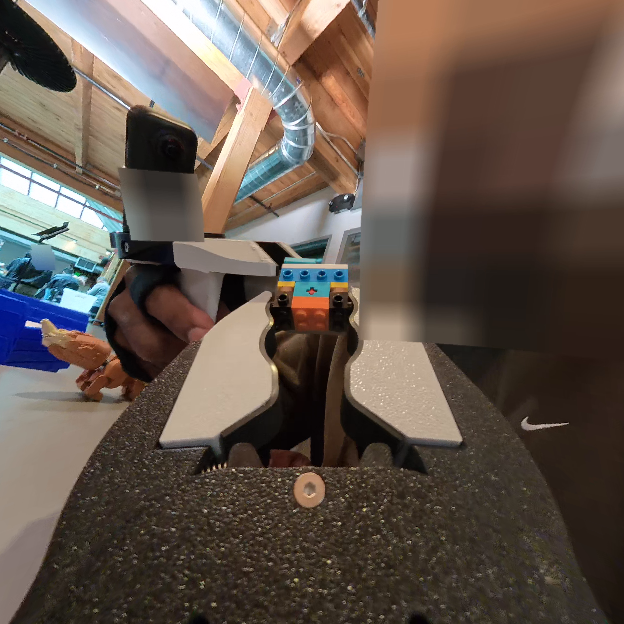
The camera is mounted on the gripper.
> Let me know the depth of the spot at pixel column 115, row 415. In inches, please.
15.2 inches
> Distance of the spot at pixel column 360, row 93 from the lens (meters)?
2.326 meters
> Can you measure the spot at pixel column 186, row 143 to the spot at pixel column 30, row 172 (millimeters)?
7053 millimeters
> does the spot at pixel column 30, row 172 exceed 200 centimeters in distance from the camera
yes
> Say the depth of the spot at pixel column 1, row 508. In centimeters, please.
17.6 centimeters
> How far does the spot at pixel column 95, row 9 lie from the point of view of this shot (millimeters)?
1548 millimeters
